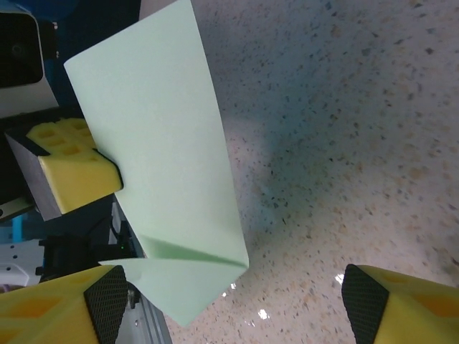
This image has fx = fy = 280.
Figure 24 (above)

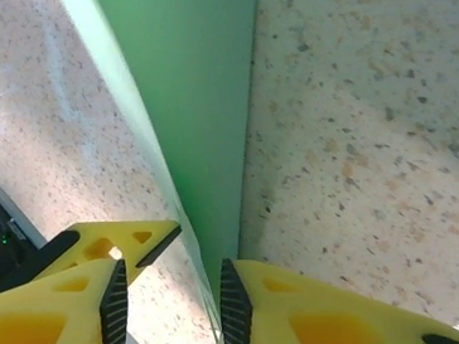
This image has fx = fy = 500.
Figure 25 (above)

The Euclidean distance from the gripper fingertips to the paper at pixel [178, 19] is 8.1 cm.
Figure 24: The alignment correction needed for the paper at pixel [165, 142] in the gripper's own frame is 2.8 cm left and 3.3 cm up.
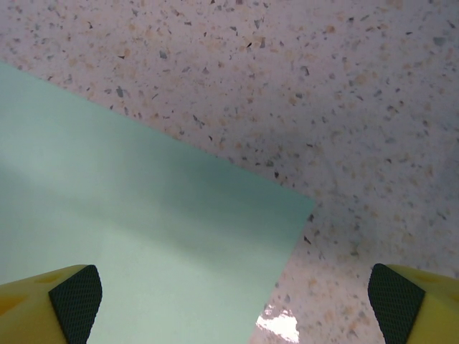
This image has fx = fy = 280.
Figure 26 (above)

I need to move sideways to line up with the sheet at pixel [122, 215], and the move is 5.4 cm left.
